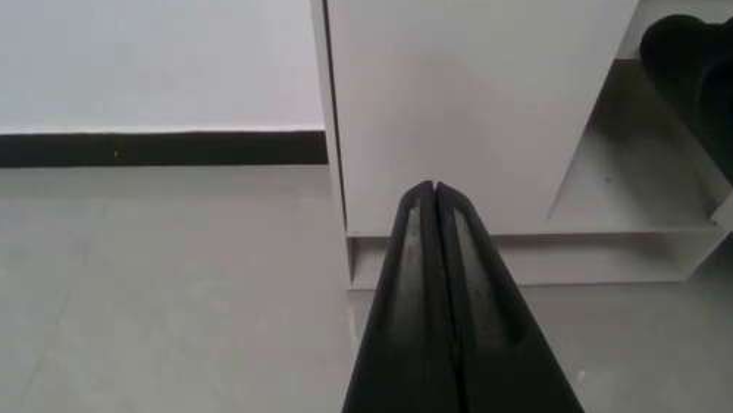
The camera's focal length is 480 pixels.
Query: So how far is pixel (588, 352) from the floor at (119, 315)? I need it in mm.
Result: Roughly 557 mm in a straight line.
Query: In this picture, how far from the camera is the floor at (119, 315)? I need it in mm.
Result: Around 582 mm.
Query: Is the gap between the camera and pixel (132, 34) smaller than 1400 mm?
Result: Yes
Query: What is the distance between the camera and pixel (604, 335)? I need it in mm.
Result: Looks like 561 mm.
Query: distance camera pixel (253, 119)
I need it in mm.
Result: It's 661 mm away.
